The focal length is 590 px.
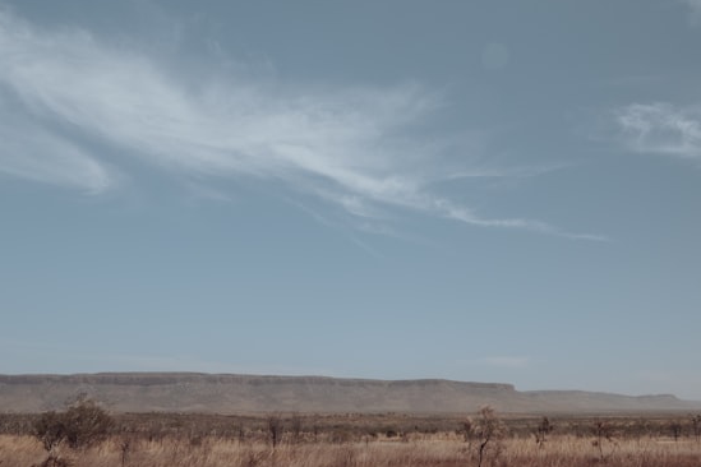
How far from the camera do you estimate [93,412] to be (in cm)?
2166

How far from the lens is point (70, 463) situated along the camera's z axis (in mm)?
11596

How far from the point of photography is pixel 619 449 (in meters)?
20.2

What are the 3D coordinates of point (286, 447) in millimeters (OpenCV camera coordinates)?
(-1941, 7411, 21168)

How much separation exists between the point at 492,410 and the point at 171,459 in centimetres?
759

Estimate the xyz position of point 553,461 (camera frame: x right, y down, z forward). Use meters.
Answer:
(5.51, 6.19, 15.31)

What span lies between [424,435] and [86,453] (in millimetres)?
27774

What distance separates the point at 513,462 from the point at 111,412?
15.3m

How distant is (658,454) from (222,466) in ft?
40.2

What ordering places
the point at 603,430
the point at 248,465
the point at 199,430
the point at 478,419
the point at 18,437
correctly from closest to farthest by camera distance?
1. the point at 248,465
2. the point at 478,419
3. the point at 603,430
4. the point at 18,437
5. the point at 199,430

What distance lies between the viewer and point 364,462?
15.6 metres

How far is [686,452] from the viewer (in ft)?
59.8

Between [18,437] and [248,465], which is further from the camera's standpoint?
[18,437]

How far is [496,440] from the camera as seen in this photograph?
18.1 meters

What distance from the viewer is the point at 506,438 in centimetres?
2355

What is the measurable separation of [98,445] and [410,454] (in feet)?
31.9

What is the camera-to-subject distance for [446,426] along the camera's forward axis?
5553 centimetres

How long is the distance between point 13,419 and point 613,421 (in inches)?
2193

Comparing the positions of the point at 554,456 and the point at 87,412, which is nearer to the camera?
the point at 554,456

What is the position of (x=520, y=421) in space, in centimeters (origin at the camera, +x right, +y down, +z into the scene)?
(2298, 2542, 7652)

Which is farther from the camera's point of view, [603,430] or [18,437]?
[18,437]

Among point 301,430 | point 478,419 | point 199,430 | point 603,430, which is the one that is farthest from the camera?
point 301,430

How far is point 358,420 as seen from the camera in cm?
7404
